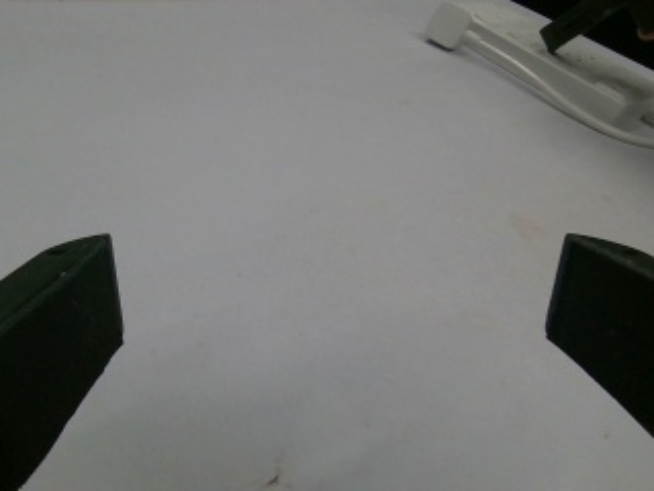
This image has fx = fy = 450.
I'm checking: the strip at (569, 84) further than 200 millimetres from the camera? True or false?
true
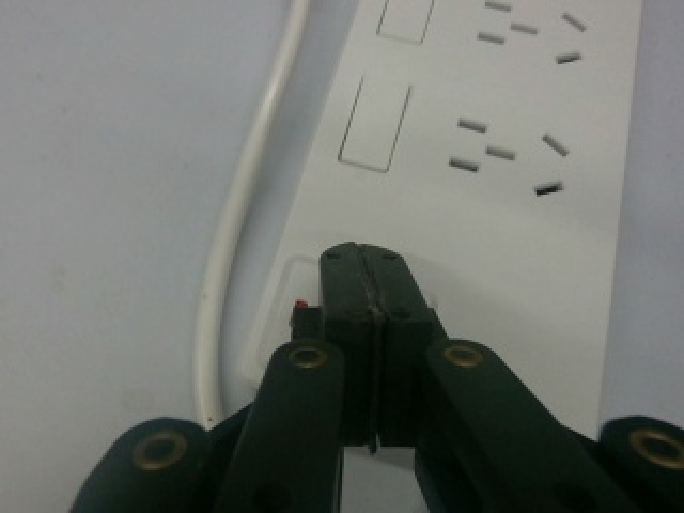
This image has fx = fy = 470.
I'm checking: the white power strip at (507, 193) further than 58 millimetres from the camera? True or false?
true
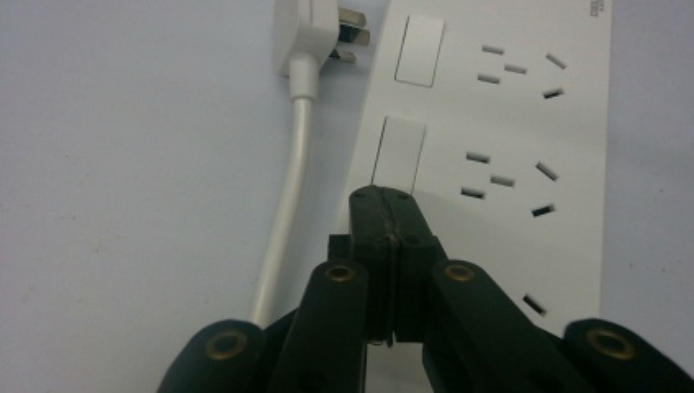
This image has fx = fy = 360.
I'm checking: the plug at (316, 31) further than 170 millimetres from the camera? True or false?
false
